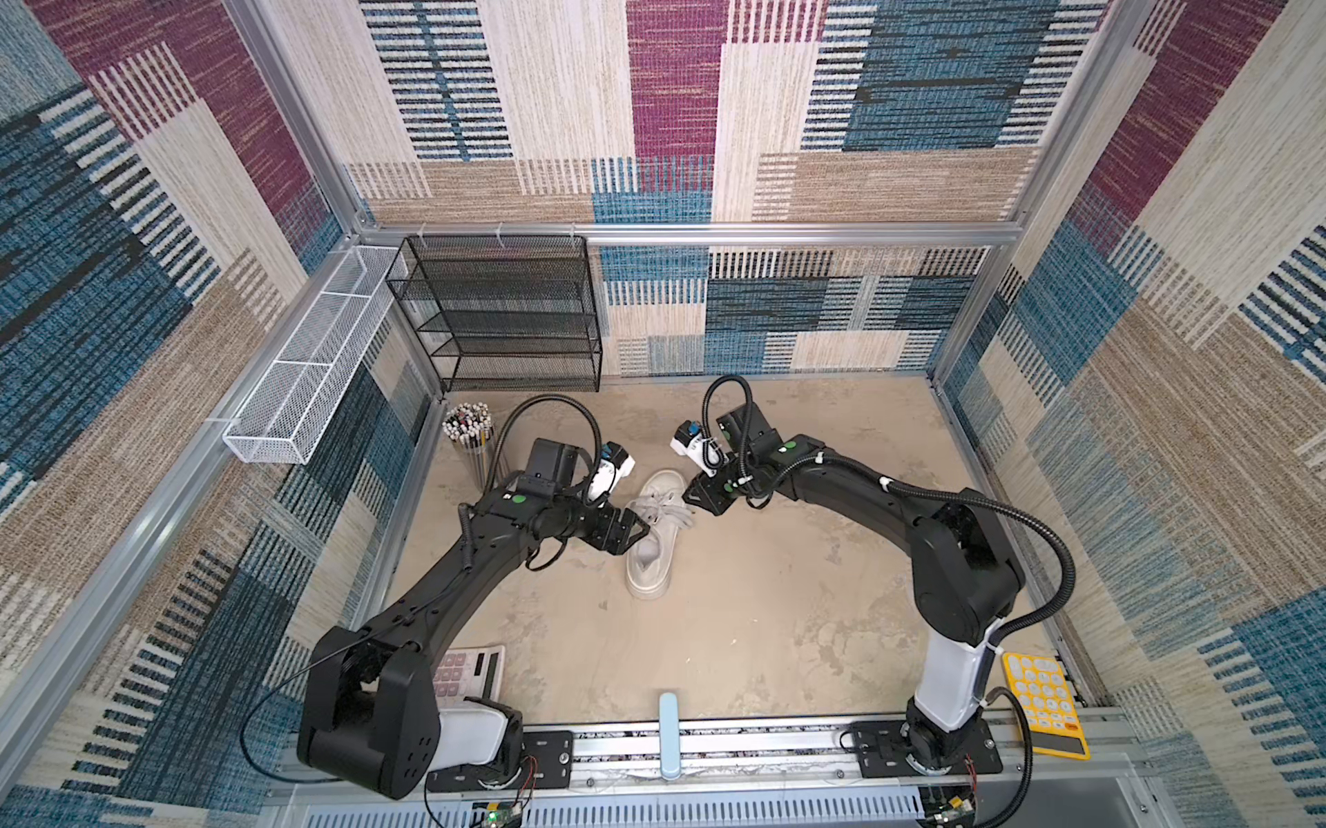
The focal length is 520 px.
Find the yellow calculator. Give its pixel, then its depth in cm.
(1042, 679), 80.4 cm
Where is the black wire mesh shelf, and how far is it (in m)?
(486, 308), 1.105 m
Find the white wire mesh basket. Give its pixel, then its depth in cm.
(291, 406), 72.9 cm
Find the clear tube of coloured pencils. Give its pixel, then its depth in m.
(470, 427), 0.905 m
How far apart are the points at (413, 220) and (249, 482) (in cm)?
51.8
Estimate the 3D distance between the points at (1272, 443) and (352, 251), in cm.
128.8
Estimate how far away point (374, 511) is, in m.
1.01
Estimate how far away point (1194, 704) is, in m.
0.68
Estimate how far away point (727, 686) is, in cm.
81.3
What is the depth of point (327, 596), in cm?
86.3
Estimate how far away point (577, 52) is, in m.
0.74
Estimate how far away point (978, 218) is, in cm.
96.7
